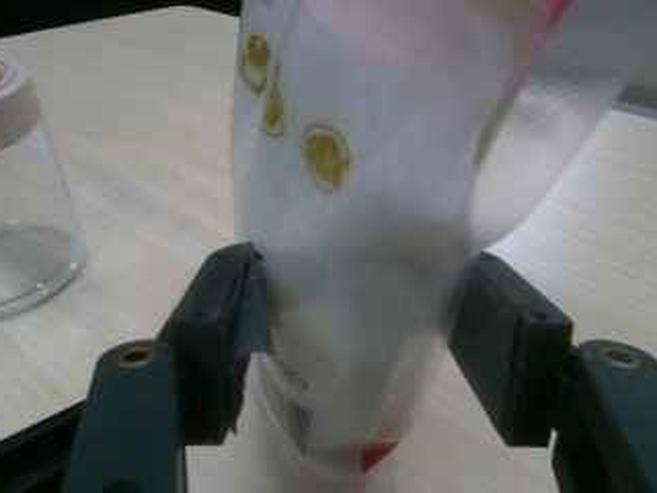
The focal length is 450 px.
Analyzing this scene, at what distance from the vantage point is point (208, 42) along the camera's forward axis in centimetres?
49.8

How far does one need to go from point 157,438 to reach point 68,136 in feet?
1.099

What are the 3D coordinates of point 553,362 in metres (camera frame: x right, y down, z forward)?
(0.035, 0.018, 0.071)

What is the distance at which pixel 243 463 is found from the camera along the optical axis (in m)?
0.151

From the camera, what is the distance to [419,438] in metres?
0.163

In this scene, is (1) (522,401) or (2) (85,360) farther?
(2) (85,360)

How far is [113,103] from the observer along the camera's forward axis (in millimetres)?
365

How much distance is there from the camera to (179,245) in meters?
0.235

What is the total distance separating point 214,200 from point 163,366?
0.214 m

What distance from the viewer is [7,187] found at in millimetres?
169

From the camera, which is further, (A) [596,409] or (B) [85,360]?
(B) [85,360]

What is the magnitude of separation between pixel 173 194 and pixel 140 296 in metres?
0.086

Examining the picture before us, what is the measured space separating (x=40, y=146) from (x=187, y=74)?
26.8 centimetres

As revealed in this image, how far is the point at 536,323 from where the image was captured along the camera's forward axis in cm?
6.9

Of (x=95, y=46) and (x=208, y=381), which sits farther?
(x=95, y=46)

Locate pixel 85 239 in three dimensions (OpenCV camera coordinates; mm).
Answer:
(-132, -4, 235)

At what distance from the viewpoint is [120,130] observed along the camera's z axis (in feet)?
1.082

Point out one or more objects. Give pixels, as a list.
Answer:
- upright pouch (366,206)
